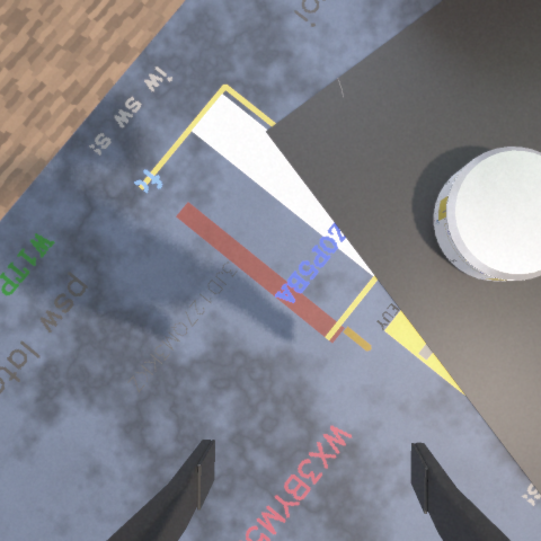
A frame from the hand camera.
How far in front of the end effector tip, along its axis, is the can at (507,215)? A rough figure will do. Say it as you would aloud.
nine centimetres

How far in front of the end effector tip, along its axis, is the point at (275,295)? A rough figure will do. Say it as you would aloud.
twelve centimetres

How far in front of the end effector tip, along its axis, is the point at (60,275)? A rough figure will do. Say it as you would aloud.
twelve centimetres

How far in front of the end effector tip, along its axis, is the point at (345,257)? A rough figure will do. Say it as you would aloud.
twelve centimetres

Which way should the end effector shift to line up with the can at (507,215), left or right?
right

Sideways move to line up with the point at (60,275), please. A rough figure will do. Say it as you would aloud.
eighteen centimetres left

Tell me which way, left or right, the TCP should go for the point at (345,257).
right

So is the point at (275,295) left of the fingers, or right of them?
left

